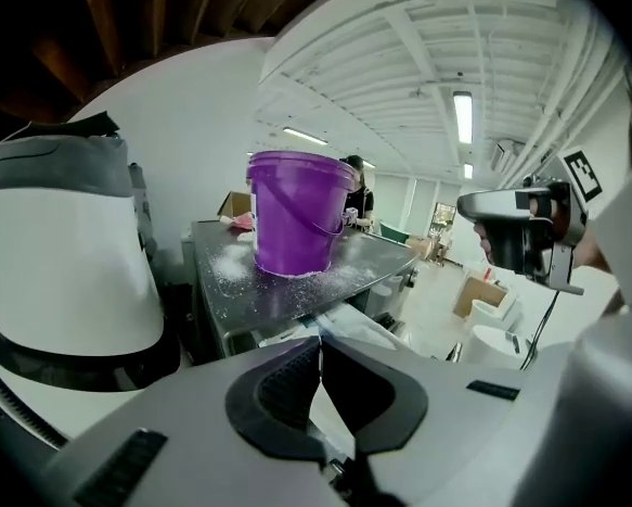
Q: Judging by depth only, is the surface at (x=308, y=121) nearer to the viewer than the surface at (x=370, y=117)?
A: nope
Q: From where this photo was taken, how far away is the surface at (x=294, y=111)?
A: I'd estimate 2.58 m.
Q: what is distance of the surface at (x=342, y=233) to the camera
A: Maybe 0.57 m.
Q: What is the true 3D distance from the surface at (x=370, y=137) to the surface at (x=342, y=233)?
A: I get 3.86 m.
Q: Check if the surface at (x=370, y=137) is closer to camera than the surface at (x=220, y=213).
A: nope
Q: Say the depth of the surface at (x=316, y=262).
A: That's 0.25 m.
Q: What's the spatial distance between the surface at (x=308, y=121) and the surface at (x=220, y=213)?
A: Straight line: 3.25 m.
